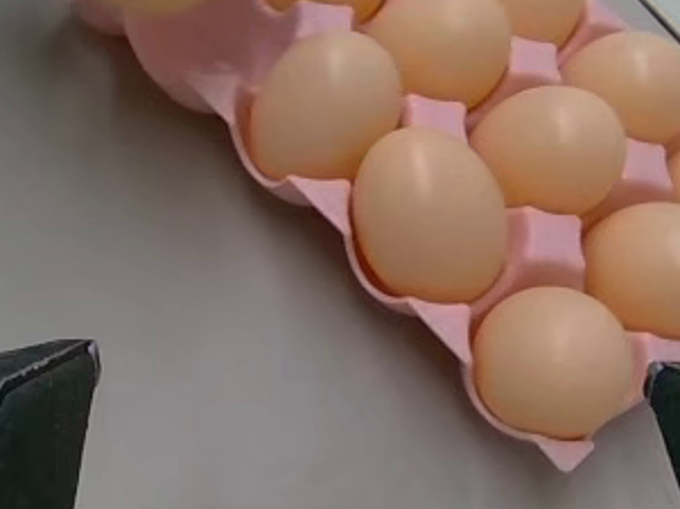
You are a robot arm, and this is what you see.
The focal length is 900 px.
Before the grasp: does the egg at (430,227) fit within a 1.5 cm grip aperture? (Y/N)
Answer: N
